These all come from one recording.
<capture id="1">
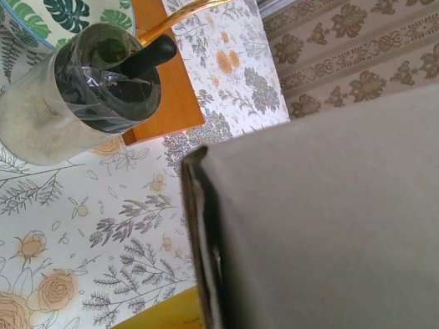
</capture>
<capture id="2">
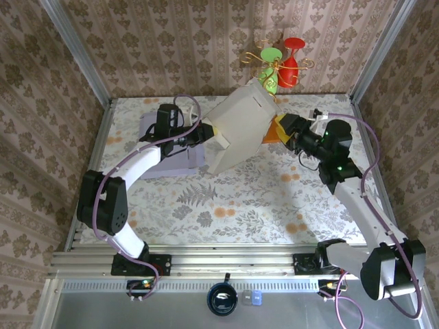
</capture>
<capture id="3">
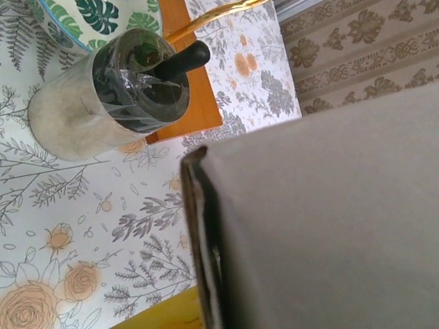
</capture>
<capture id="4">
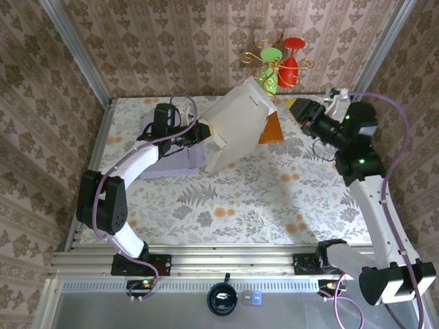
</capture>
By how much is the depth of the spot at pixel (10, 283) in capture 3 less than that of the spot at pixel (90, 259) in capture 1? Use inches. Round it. 2 inches
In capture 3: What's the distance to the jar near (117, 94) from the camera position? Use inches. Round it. 8 inches
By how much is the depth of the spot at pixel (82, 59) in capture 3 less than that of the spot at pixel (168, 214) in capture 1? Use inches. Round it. 5 inches
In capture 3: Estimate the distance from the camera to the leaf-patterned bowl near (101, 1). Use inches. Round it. 12 inches
